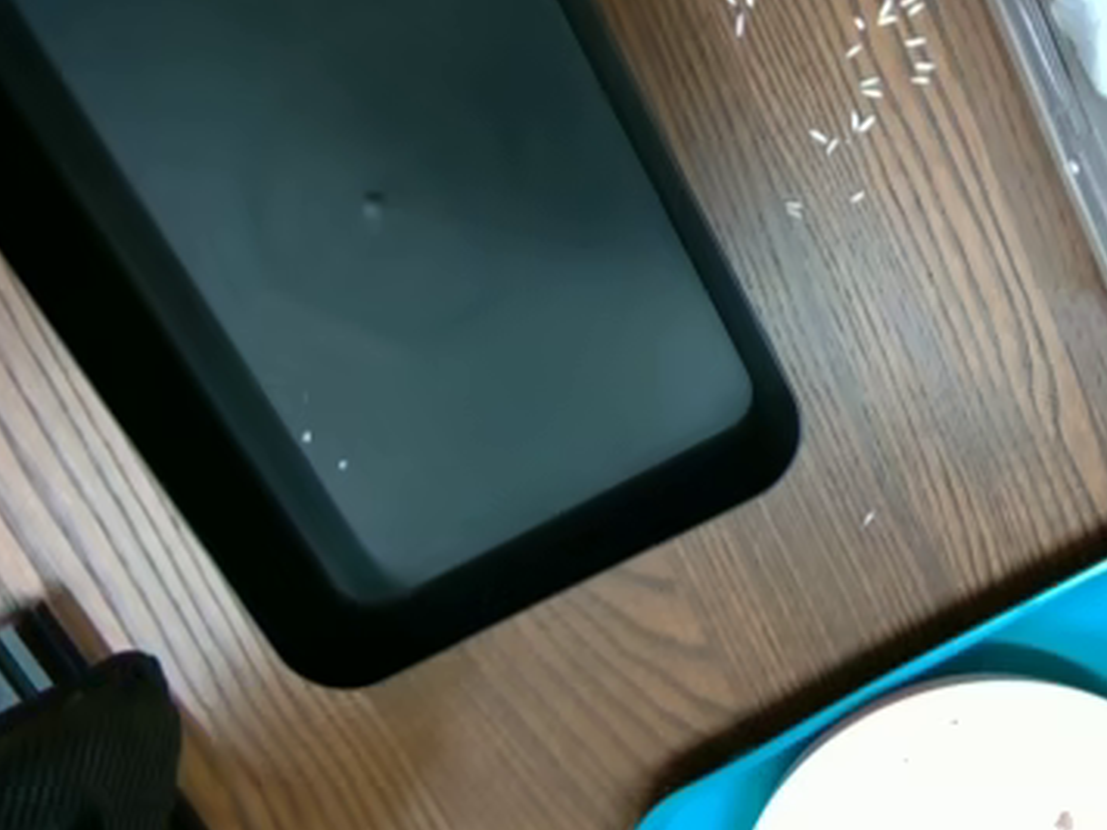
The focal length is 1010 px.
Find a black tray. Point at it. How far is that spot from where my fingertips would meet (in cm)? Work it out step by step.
Where the fingertips would meet: at (654, 711), depth ~ 9.5 cm
Black tray: at (449, 349), depth ~ 34.1 cm
Forward = object depth - fingertip depth = 34.1 - 9.5 = 24.6 cm
Right of the fingertips ~ -7.2 cm
Down from the fingertips ~ -3.5 cm
Total distance = sqrt(forward**2 + right**2 + down**2) = sqrt(24.6**2 + (-7.2)**2 + (-3.5)**2) = 25.9 cm
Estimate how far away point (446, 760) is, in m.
0.380
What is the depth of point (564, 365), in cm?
34.5
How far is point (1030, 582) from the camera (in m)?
0.375
